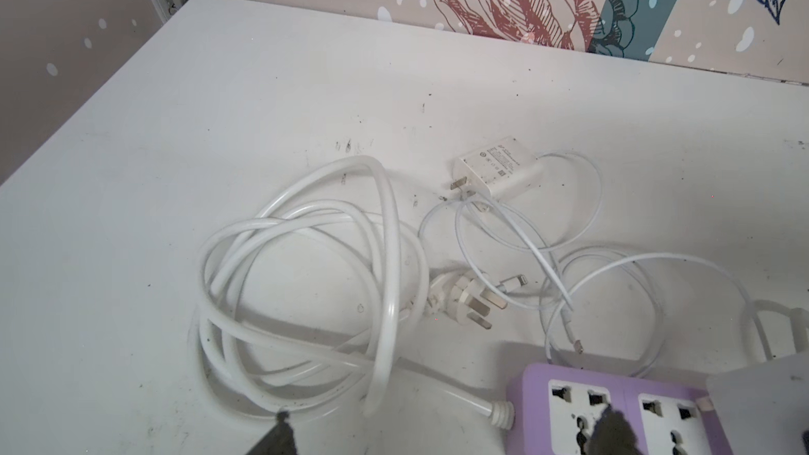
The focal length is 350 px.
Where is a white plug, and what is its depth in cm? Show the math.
Pixel: (498, 170)
Opposite edges: (460, 189), (534, 154)
Apparent span = √((534 − 460)² + (189 − 154)²) = 82 px
Physical span ≈ 6.7 cm
Distance from the camera = focal length × physical span / apparent span = 350 × 6.7 / 82 = 28.6 cm
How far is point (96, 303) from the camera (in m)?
0.21
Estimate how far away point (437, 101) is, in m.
0.36
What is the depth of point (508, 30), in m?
0.47
